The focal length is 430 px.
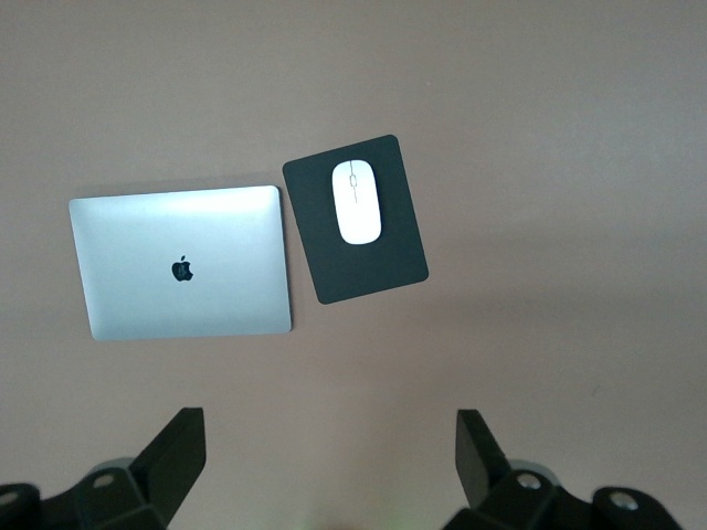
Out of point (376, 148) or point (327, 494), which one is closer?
point (376, 148)

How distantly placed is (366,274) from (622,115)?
40.6 centimetres

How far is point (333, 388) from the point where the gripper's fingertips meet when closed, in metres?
0.50

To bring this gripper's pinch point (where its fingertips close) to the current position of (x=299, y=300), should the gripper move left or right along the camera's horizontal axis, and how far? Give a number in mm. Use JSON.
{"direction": "left", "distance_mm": 73}

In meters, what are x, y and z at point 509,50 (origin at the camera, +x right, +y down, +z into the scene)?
(0.201, -0.288, 0.558)

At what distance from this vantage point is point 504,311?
619 millimetres

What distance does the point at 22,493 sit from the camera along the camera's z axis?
9.9cm

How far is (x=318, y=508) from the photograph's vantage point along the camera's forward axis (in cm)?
68.5

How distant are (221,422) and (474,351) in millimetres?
403

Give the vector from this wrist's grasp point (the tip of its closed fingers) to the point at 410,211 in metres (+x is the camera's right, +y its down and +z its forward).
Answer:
(0.085, -0.144, 0.434)

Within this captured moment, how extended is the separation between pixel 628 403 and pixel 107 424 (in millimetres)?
802

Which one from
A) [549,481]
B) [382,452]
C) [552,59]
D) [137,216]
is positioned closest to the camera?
[549,481]

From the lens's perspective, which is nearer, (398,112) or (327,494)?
(398,112)

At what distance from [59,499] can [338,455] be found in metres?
0.61

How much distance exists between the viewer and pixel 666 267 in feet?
1.97

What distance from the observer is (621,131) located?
57.1 centimetres

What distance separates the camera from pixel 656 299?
1.996 ft

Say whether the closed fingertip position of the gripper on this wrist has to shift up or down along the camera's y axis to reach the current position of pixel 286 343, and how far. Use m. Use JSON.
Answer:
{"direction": "down", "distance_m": 0.048}

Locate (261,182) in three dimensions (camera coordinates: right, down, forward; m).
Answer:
(-0.134, -0.122, 0.598)

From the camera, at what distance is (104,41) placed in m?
0.57

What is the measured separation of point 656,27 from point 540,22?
0.15 m

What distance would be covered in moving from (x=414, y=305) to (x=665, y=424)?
42.4 centimetres

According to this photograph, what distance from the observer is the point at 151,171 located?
1.970ft

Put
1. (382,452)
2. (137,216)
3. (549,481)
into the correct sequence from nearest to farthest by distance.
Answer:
1. (549,481)
2. (137,216)
3. (382,452)

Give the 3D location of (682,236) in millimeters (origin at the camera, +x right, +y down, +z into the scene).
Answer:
(454, -46, 593)

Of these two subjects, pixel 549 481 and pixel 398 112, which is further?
pixel 398 112

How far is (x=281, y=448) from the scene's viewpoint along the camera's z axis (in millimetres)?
668
